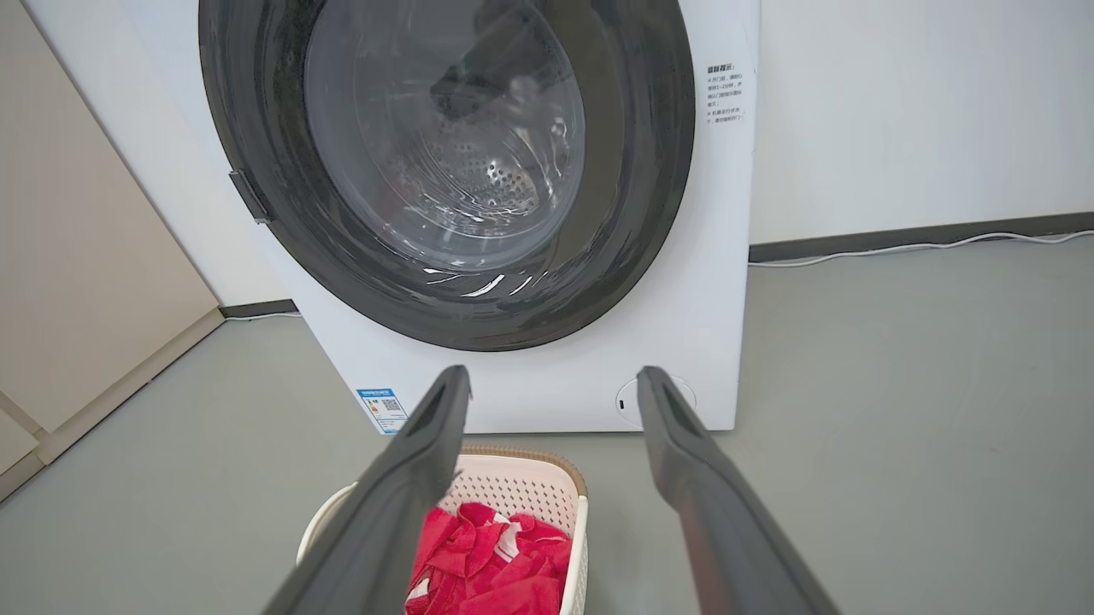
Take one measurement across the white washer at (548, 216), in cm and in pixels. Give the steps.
Physical size ≈ 57.4 cm
Edges: (255, 216), (748, 216)
Size in the image = 748 − 255 = 493 px
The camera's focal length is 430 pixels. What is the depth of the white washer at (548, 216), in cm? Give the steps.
Depth = focal length × physical size ÷ size in the image = 430 × 57.4 ÷ 493 = 50.1 cm
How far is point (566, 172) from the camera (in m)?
0.450
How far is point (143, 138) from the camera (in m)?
1.134
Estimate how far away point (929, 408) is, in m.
0.567
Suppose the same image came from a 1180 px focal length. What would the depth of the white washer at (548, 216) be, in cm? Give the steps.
Depth = focal length × physical size ÷ size in the image = 1180 × 57.4 ÷ 493 = 137.4 cm
